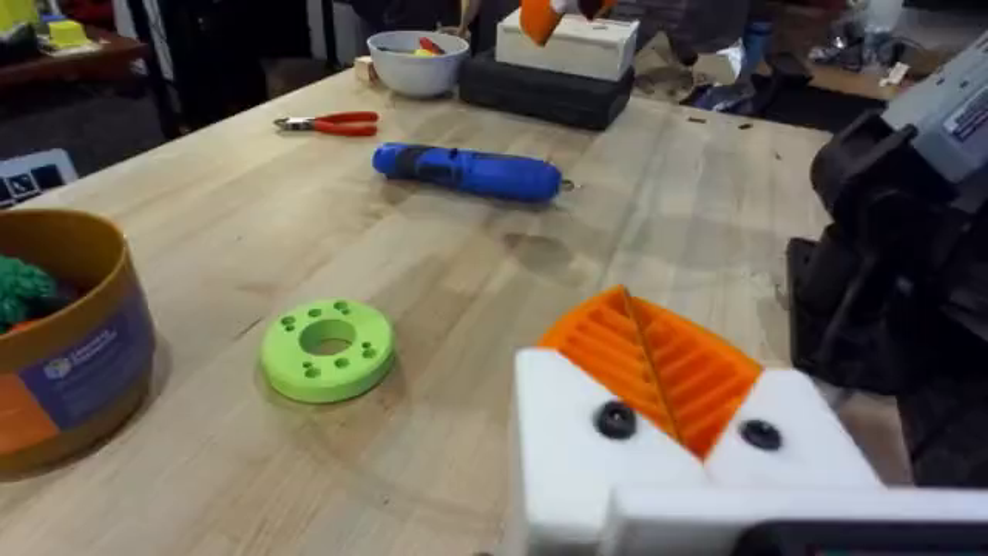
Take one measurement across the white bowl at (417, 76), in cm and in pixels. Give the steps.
True span ≈ 12.4 cm
Edges: (374, 64), (459, 64)
Apparent span = 459 − 374 = 85 px
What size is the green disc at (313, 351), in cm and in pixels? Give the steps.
True span ≈ 8.6 cm
Edges: (261, 351), (392, 351)
Apparent span = 392 − 261 = 131 px
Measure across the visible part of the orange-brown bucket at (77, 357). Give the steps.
True span ≈ 14.5 cm
Edges: (77, 212), (77, 451)
Apparent span = 451 − 212 = 239 px
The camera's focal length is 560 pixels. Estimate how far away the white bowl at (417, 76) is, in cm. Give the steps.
Depth = focal length × true span / apparent span = 560 × 12.4 / 85 = 81.7 cm
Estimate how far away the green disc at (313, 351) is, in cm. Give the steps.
Depth = focal length × true span / apparent span = 560 × 8.6 / 131 = 36.8 cm
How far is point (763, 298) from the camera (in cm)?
49.1
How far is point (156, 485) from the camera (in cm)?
31.1
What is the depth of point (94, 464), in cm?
31.9
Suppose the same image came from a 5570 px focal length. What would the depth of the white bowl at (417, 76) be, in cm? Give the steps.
Depth = focal length × true span / apparent span = 5570 × 12.4 / 85 = 812.6 cm
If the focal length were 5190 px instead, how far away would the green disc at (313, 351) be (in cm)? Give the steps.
Depth = focal length × true span / apparent span = 5190 × 8.6 / 131 = 340.7 cm
